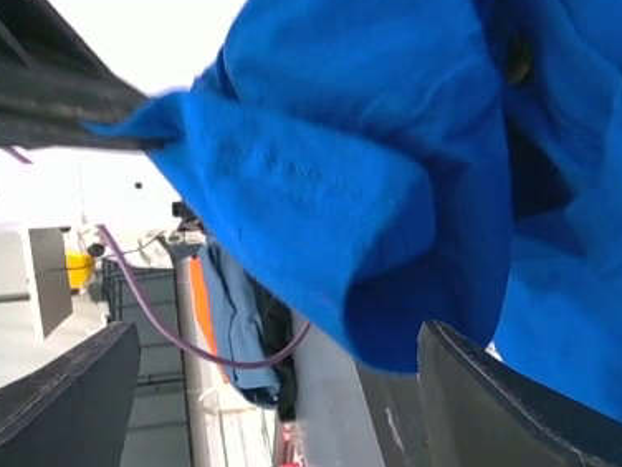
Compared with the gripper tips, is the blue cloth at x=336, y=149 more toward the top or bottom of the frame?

top

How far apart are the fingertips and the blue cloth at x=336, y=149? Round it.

around 2 inches

